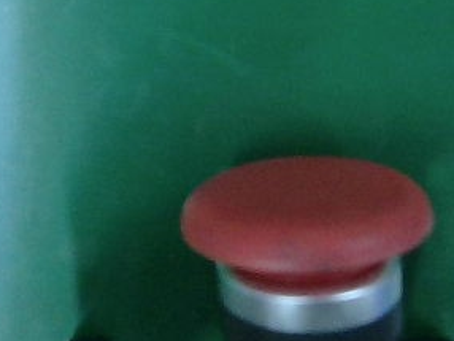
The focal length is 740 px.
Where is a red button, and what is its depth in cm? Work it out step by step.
Pixel: (302, 224)
Edges: (181, 225), (430, 225)
Apparent size = 430 - 181 = 249 px
True size: about 3.8 cm
Depth = focal length * true size / apparent size = 740 * 3.8 / 249 = 11.3 cm
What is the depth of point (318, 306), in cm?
10.9
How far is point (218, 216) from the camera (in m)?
0.112
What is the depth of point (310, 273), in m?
0.108
